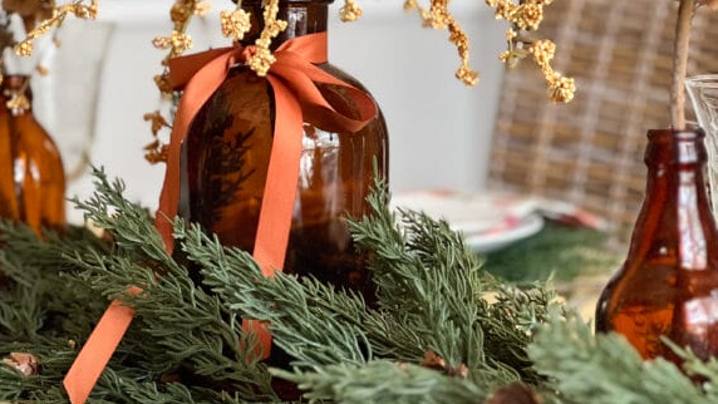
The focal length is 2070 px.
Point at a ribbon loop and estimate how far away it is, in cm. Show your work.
Position in the image: (280, 173)
Opposite edges: (69, 399), (325, 33)
Size in pixels = √((325 − 69)² + (399 − 33)²) = 447 px
Actual size ≈ 26.6 cm
Depth = focal length × actual size ÷ size in pixels = 2070 × 26.6 ÷ 447 = 123.2 cm
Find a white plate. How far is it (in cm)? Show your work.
Position in the image: (478, 215)
Opposite edges: (392, 200), (541, 226)
Size in pixels = √((541 − 392)² + (226 − 200)²) = 151 px
Actual size ≈ 13.3 cm
Depth = focal length × actual size ÷ size in pixels = 2070 × 13.3 ÷ 151 = 182.3 cm
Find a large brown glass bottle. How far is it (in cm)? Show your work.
Position in the image: (246, 158)
Opposite edges: (246, 3), (321, 279)
Size in pixels = √((321 − 246)² + (279 − 3)²) = 286 px
Actual size ≈ 17.2 cm
Depth = focal length × actual size ÷ size in pixels = 2070 × 17.2 ÷ 286 = 124.5 cm
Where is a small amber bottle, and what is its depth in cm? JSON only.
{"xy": [5, 186], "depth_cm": 150.5}
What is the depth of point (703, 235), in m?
1.10
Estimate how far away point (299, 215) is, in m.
1.23
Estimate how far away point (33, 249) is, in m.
1.45
